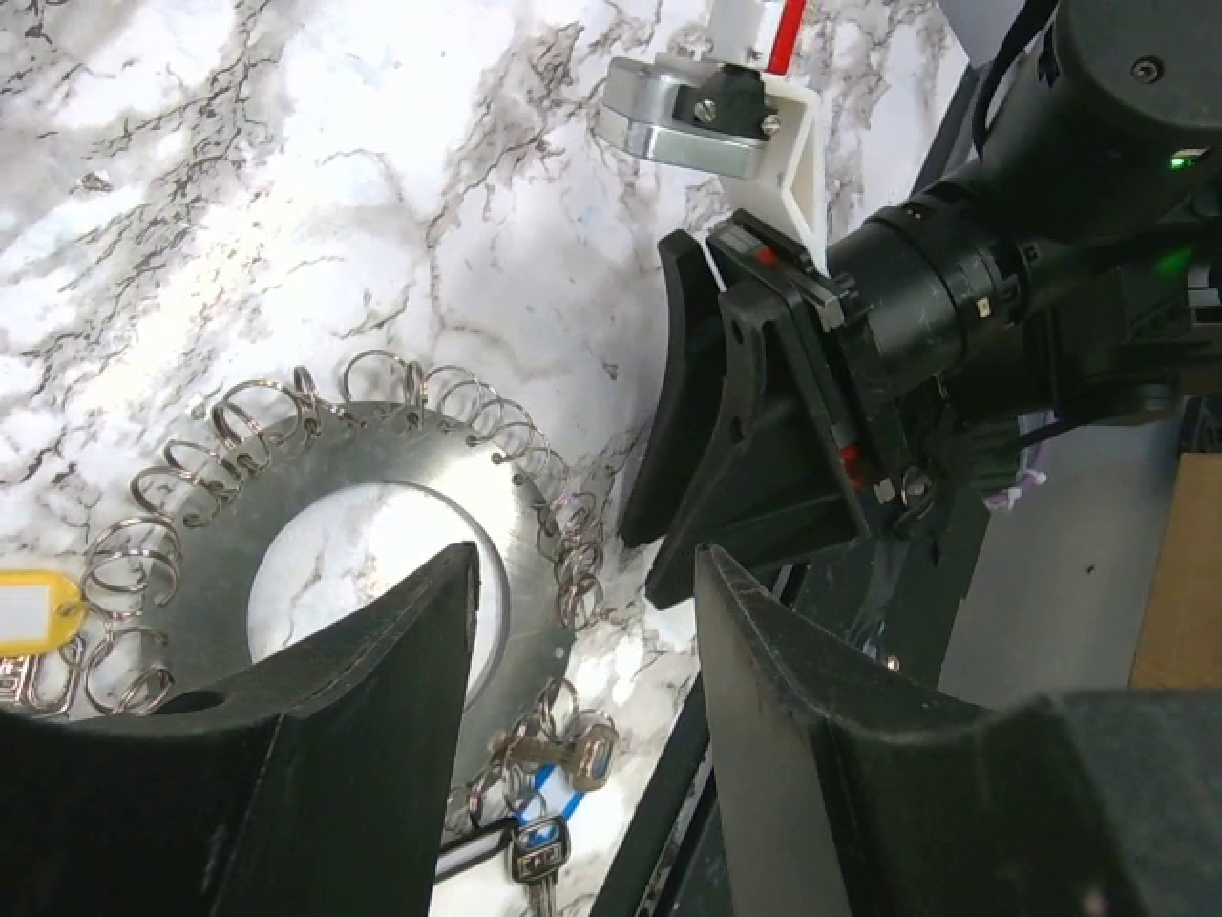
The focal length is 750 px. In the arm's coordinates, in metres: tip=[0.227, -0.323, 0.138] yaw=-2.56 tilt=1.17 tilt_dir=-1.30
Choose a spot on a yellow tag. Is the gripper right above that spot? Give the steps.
Yellow tag: at (41, 600)
Spot straight below the gripper: (383, 582)
Gap right in the picture ≈ -0.091 m
Gap up in the picture ≈ -0.007 m
Picture right, in the arm's axes = (cos(yaw), sin(yaw)) = (cos(-2.56), sin(-2.56)) = (-0.836, -0.549)
Picture up, in the arm's axes = (-sin(yaw), cos(yaw)) = (0.549, -0.836)
Move = gap right × picture right + gap up × picture up = -0.091 × (-0.836, -0.549) + (-0.007) × (0.549, -0.836) = (0.072, 0.056) m
Goal = tip + move = (0.227, -0.323) + (0.072, 0.056) = (0.299, -0.267) m
Length of the move = √(0.072² + 0.056²) = 0.091 m
Lined up (within 0.02 m)? 0.091 ≥ 0.02, so no
